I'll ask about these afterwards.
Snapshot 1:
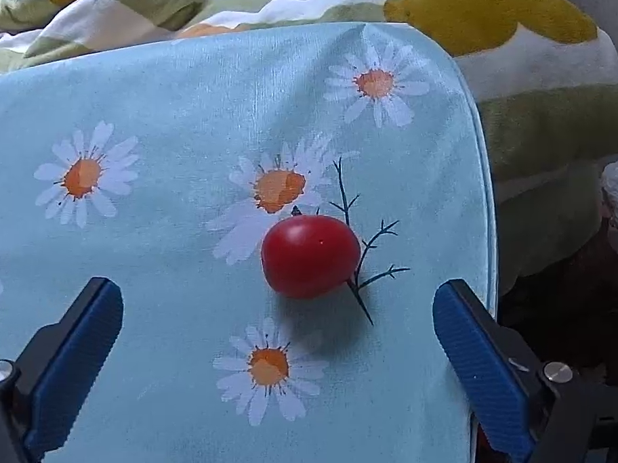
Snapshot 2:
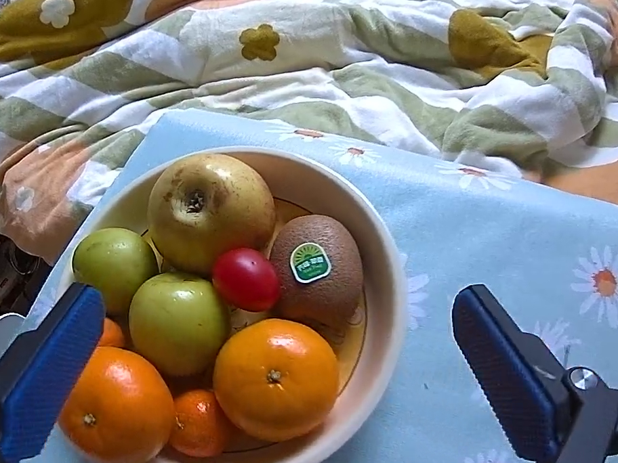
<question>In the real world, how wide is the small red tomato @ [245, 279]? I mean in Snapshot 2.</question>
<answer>About 2.9 centimeters</answer>
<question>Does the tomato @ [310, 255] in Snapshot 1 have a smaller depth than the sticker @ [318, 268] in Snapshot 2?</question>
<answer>Yes</answer>
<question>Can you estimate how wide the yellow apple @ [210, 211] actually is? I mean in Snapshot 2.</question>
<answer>About 7.0 centimeters</answer>
